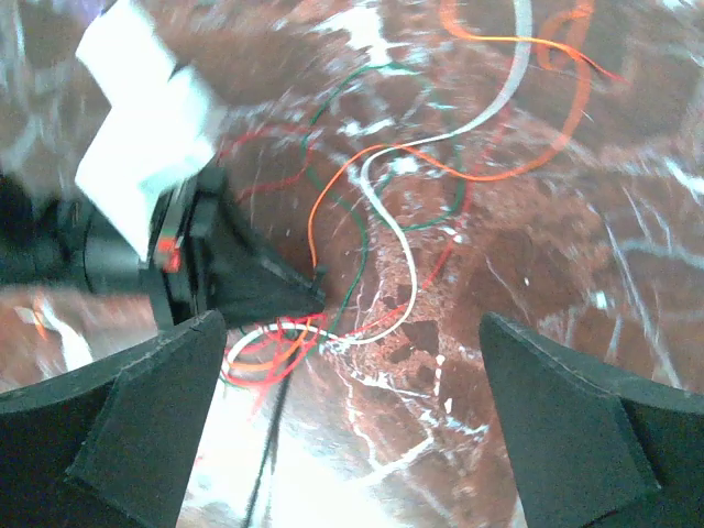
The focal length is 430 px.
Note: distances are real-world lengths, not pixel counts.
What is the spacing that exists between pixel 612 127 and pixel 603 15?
0.310ft

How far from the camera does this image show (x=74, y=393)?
75mm

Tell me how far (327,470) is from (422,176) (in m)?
0.223

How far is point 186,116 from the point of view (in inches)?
6.56

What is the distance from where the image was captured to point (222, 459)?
1.001ft

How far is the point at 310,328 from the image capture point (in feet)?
1.035

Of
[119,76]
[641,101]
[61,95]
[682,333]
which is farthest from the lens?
[61,95]

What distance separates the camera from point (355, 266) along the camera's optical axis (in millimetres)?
320

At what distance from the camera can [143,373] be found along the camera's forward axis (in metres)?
0.091

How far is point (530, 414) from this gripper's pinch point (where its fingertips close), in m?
0.068

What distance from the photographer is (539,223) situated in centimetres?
31.4

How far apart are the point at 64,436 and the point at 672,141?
1.289ft

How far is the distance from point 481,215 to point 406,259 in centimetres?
6.4

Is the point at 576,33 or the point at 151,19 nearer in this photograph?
the point at 576,33

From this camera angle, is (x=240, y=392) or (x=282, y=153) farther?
(x=282, y=153)

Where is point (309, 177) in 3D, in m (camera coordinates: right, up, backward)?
(-0.035, 0.070, -0.335)

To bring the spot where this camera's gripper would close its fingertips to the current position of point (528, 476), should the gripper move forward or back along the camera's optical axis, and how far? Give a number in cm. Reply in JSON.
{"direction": "back", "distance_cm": 4.3}

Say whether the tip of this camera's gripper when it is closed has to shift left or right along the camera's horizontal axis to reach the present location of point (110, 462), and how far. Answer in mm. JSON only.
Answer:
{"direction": "left", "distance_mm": 40}

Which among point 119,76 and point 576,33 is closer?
point 119,76

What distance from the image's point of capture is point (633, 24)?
333mm

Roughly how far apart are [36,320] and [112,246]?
0.179 meters

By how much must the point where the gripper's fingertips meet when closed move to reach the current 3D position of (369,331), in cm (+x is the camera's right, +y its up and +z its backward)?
(1.6, -2.8, -16.2)

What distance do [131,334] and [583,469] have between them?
32.6cm

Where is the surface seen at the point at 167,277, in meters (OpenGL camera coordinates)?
(-0.095, -0.005, -0.218)

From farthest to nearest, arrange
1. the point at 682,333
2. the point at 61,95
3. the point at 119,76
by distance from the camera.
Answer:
the point at 61,95 → the point at 682,333 → the point at 119,76

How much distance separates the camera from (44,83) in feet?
1.219

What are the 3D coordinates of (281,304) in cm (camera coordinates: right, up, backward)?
(-4.9, -2.4, -28.6)
